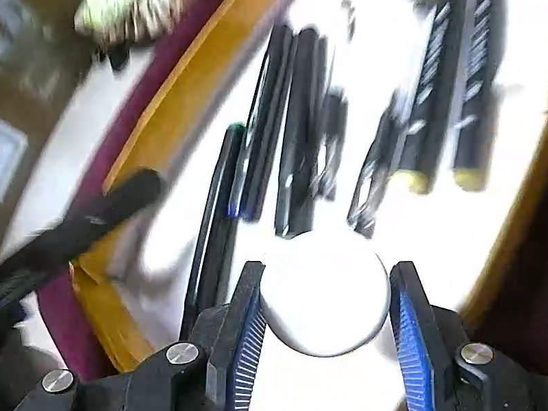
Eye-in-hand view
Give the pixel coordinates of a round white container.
323,298
